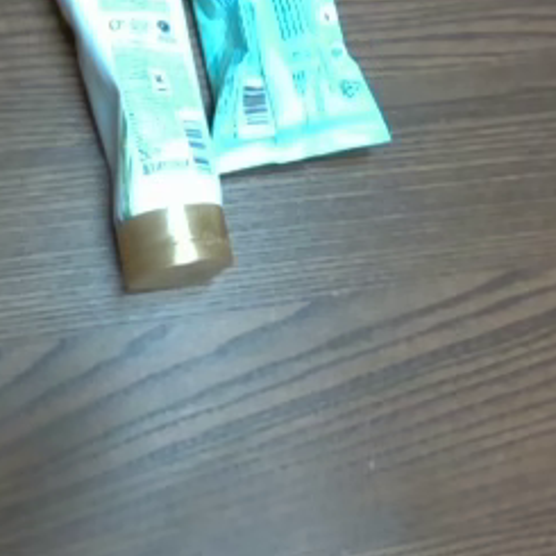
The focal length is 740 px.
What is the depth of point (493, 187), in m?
0.372
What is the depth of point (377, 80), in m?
0.371
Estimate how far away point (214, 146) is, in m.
0.340
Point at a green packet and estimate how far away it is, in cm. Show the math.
Position in the image: (298, 112)
Edges: (202, 44), (336, 12)
Size in pixels = √((336 − 202)² + (44 − 12)²) = 138 px
Physical size ≈ 6.5 cm
Distance from the camera = focal length × physical size / size in pixels = 740 × 6.5 / 138 = 34.9 cm
